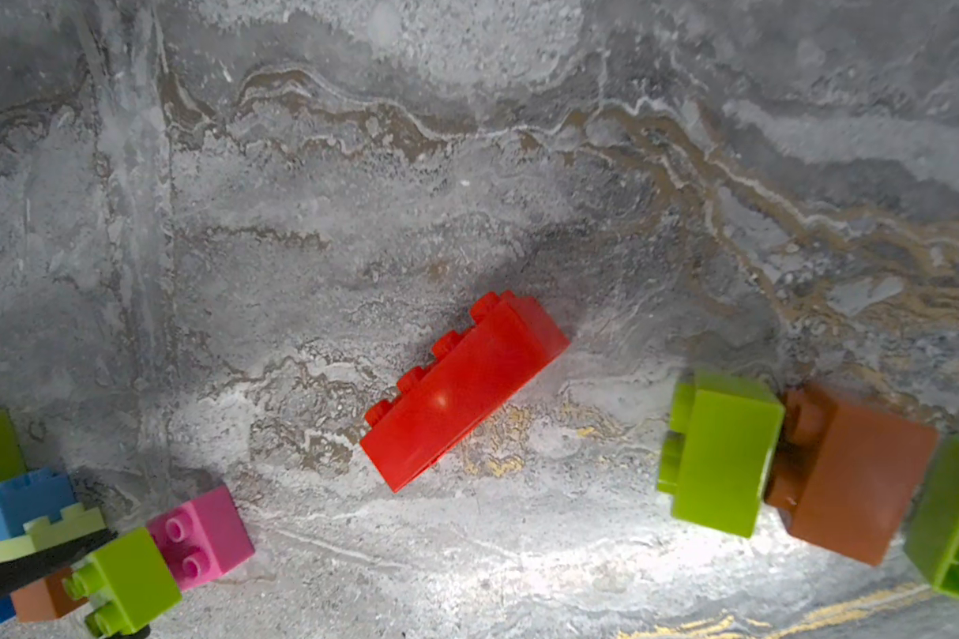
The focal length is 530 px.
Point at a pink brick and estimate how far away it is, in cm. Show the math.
Pixel: (200, 533)
Opposite edges: (184, 504), (221, 575)
Apparent size = √((221 − 184)² + (575 − 504)²) = 80 px
Physical size ≈ 3.1 cm
Distance from the camera = focal length × physical size / apparent size = 530 × 3.1 / 80 = 20.5 cm
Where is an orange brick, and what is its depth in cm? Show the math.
Pixel: (853, 454)
Opposite edges: (814, 543), (865, 407)
Apparent size = √((865 − 814)² + (543 − 407)²) = 145 px
Physical size ≈ 3.2 cm
Distance from the camera = focal length × physical size / apparent size = 530 × 3.2 / 145 = 11.7 cm
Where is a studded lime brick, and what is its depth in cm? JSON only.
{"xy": [727, 411], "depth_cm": 12.6}
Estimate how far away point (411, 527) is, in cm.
20.1
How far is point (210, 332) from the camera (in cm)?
22.0
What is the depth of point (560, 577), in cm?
18.3
